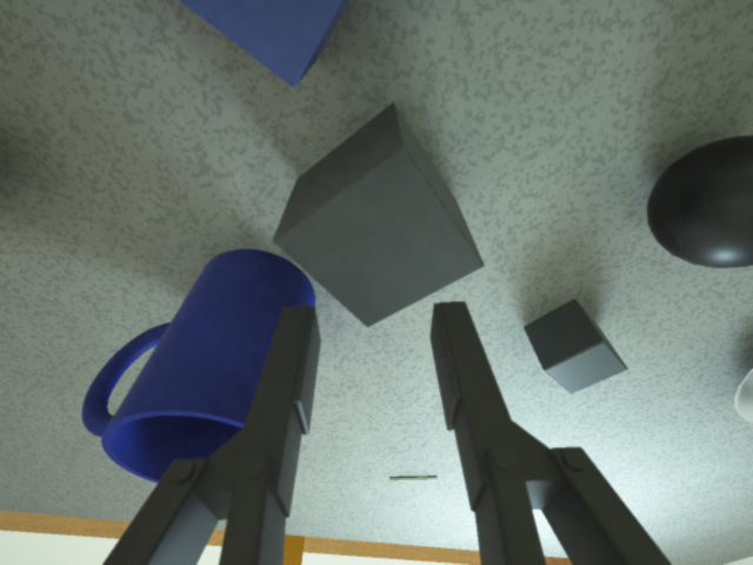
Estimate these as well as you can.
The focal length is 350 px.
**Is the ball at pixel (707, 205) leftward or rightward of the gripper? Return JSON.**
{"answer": "right"}

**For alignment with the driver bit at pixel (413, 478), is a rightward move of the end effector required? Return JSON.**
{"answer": true}

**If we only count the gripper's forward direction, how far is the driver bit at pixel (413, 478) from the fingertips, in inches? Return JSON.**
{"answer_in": 3.0}

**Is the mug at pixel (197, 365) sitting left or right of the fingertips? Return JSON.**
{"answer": "left"}

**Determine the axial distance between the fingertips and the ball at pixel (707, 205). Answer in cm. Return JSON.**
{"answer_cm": 3.8}

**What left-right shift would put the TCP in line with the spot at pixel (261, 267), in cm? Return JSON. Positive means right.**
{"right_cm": -6.0}

